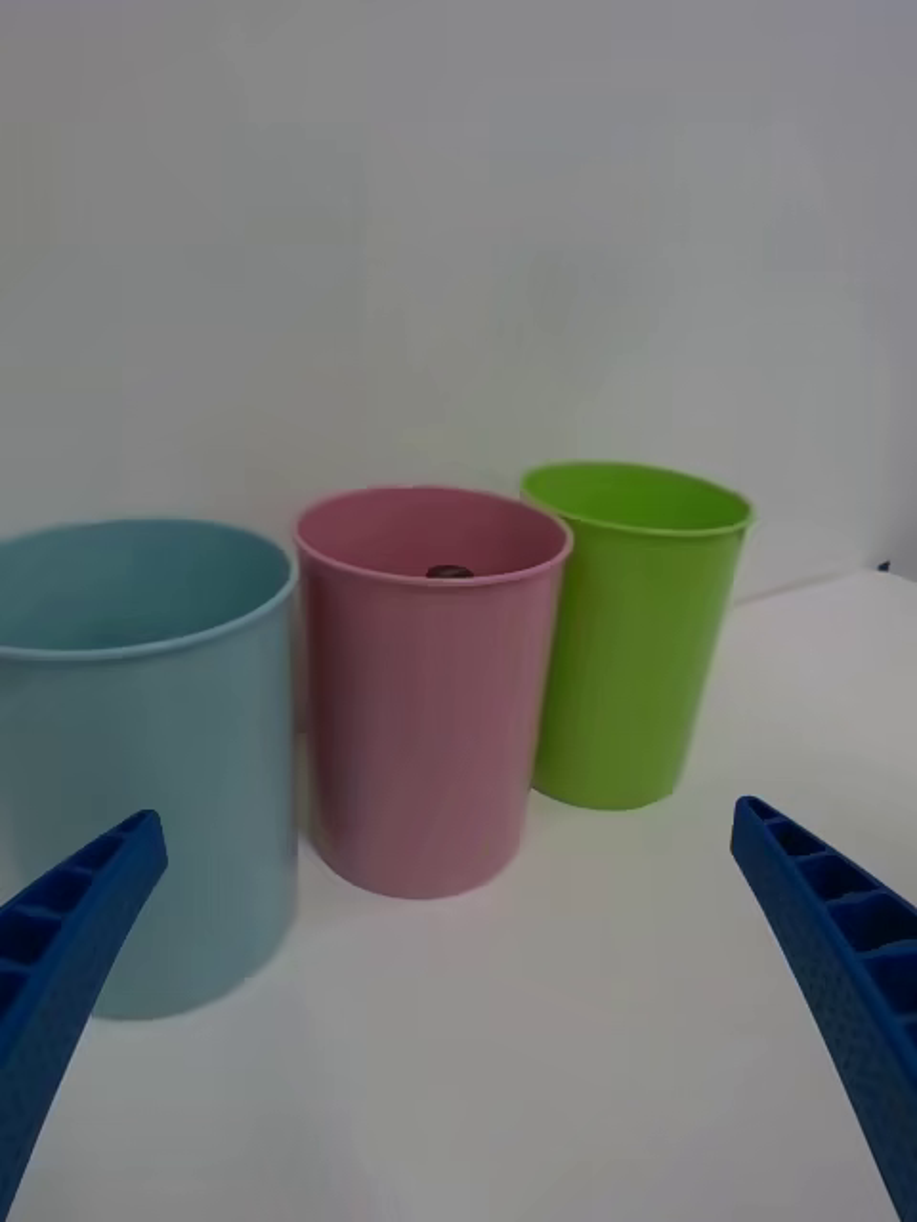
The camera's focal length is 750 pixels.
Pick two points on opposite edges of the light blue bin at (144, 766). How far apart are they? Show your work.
Actual span ≈ 26.6 cm
Edge pixels: (146, 522), (150, 1018)
Span in pixels = √((150 − 146)² + (1018 − 522)²) = 496 px
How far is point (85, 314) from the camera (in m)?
0.420
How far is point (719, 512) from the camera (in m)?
0.550
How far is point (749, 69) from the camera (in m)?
0.574
